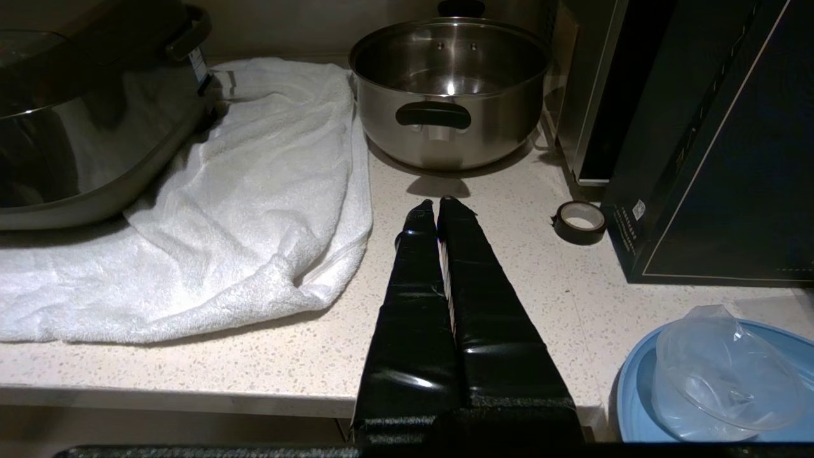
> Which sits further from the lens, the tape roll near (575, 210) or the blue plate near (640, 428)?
the tape roll
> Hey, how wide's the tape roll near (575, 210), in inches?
2.0 inches
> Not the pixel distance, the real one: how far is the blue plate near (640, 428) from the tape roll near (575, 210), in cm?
23.0 centimeters
